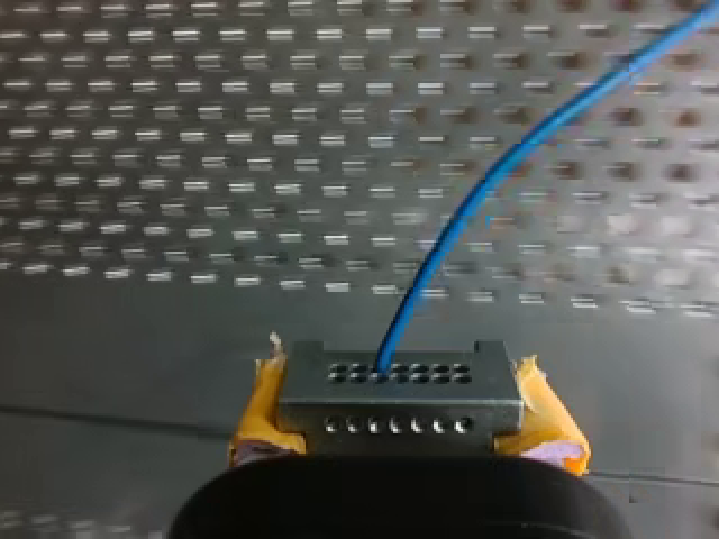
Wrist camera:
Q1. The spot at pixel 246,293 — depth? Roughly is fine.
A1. 29 centimetres

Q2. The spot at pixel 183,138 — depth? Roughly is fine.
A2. 29 centimetres

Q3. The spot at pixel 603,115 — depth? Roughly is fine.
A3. 25 centimetres

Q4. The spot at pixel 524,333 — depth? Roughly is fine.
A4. 27 centimetres

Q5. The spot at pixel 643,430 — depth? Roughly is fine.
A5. 26 centimetres

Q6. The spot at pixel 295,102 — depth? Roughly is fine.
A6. 28 centimetres

